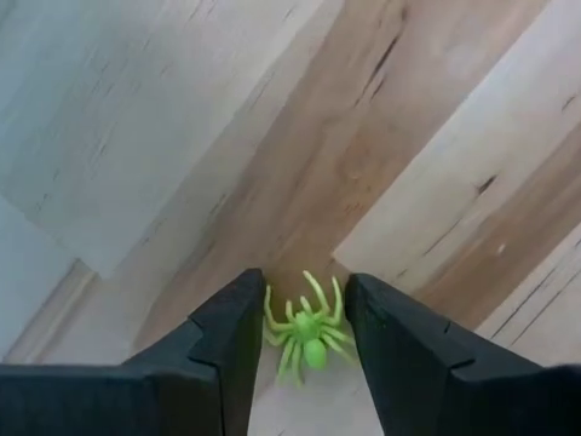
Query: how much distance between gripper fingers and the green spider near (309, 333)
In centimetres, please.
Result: Looks like 1.4 cm.
